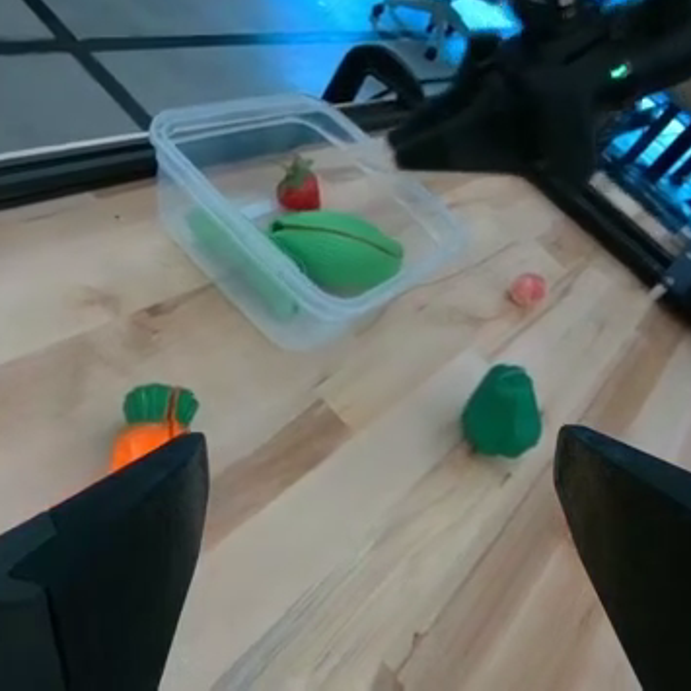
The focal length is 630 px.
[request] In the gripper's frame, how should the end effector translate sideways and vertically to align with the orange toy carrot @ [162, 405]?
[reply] left: 0.083 meters, down: 0.067 meters
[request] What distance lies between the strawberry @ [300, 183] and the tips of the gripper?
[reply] roughly 0.381 meters
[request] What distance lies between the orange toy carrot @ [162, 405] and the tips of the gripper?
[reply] roughly 0.195 meters
